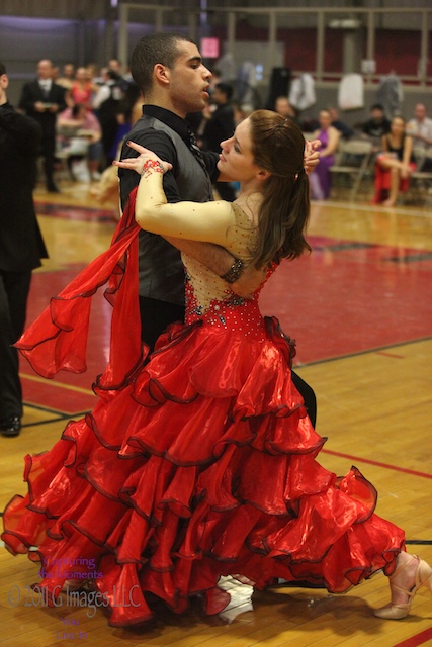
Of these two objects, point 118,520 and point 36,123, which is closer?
point 118,520

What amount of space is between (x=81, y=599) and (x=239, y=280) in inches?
42.4

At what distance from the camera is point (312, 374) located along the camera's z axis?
19.8ft

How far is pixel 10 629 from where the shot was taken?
2.99m

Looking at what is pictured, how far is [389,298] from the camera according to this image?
8.33m

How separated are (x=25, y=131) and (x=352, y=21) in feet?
52.0

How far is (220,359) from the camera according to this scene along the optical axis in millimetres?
3059

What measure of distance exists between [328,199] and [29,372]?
10.3 m

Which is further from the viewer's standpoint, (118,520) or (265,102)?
(265,102)

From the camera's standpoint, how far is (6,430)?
481cm

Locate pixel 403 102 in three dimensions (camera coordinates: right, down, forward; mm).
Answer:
(3253, -3842, 18156)

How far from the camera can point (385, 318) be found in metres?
7.60

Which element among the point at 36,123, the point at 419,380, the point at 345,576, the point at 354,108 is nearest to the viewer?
the point at 345,576

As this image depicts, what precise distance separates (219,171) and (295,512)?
119 centimetres

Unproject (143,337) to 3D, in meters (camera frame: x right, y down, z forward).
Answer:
(-0.24, 0.04, 3.39)

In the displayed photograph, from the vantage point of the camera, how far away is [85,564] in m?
3.10

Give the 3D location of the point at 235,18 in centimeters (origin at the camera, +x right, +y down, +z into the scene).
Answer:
(40, -628, 2150)

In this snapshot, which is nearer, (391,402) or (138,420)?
(138,420)

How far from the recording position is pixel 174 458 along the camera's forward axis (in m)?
2.97

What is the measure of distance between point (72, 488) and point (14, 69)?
19.8 m

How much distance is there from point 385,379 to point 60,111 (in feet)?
32.5

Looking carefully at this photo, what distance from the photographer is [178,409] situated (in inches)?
120

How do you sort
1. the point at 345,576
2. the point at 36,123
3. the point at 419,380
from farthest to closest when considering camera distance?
the point at 419,380 → the point at 36,123 → the point at 345,576
